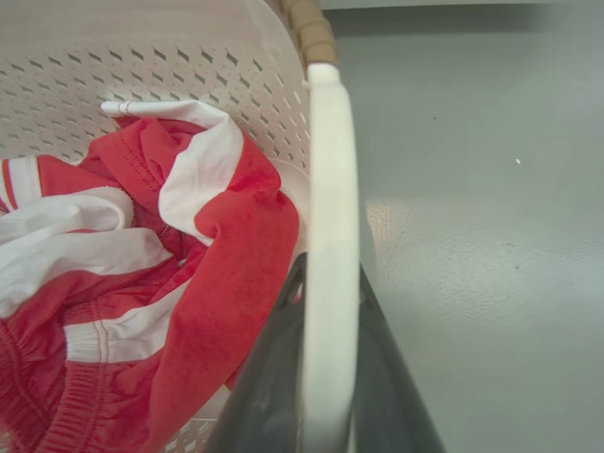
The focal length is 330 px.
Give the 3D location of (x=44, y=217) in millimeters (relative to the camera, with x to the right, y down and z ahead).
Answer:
(-119, -4, 162)

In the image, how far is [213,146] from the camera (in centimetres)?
18.3

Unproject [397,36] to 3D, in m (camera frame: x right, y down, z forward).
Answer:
(0.063, -0.124, 0.217)

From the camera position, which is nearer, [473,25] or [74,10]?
[74,10]

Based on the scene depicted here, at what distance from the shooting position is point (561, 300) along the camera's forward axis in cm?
16.0

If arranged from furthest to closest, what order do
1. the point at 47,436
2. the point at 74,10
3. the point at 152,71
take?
the point at 152,71, the point at 74,10, the point at 47,436

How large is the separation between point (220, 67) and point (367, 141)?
9.3cm

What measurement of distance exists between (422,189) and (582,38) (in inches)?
5.16

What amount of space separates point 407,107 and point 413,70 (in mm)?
25

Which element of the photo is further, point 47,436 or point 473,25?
point 473,25

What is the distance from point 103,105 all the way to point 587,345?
0.315 metres

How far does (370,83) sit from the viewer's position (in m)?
0.217

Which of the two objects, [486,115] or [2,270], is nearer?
[2,270]

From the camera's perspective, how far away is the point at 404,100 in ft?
0.681

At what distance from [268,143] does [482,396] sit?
18.8 cm

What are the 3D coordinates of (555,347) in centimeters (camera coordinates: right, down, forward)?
(13.7, 6.5, 15.6)

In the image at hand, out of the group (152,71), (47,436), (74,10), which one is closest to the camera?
(47,436)

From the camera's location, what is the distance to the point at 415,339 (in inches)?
7.10

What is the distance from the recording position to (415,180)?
7.75 inches

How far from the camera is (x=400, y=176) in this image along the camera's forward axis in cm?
20.0

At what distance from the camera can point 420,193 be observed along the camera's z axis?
0.194m

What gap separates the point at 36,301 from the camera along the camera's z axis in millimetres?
149

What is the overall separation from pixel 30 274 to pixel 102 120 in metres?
0.123
